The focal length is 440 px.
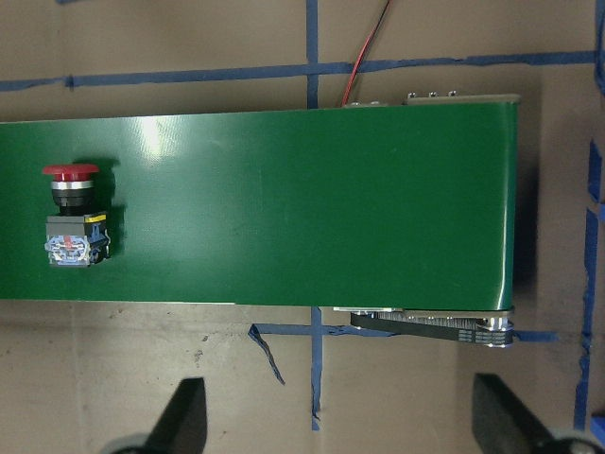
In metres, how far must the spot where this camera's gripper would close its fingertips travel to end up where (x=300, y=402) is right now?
0.293

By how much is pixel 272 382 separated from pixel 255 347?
39 mm

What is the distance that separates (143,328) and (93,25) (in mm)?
297

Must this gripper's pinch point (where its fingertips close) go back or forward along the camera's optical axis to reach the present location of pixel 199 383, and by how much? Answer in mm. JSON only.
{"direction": "back", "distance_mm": 18}

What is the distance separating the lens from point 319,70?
391mm

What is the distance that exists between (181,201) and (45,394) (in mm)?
290

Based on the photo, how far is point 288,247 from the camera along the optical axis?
1.124 feet

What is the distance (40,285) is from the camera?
0.376 metres

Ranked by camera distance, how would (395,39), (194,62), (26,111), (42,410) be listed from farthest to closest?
1. (42,410)
2. (26,111)
3. (194,62)
4. (395,39)

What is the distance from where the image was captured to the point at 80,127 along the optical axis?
35.3 cm

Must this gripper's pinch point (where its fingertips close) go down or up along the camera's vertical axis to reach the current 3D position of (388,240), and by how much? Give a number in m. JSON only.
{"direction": "up", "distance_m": 0.047}

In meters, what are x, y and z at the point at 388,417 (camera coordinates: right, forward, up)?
(0.080, 0.420, -0.182)

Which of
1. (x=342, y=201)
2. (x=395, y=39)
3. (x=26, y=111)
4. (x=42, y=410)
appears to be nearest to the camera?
(x=342, y=201)

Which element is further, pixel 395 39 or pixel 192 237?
pixel 395 39

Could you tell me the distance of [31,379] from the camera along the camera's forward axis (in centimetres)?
46.5

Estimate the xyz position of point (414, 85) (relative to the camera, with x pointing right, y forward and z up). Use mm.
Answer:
(96, 383, 123)

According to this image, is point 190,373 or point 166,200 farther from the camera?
point 190,373

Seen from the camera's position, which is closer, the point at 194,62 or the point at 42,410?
the point at 194,62

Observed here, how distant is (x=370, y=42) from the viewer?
1.258ft

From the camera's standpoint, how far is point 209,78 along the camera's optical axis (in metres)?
0.405

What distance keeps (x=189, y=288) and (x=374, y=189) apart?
6.59 inches

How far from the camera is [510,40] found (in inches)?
14.51

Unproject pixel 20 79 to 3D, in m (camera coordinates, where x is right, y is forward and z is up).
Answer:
(-0.279, 0.430, 0.145)

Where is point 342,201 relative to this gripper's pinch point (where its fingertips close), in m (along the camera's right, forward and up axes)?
(0.017, 0.174, 0.077)

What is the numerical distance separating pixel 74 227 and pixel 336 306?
0.688 ft

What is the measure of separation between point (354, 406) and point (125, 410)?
236 millimetres

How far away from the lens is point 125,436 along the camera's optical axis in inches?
18.05
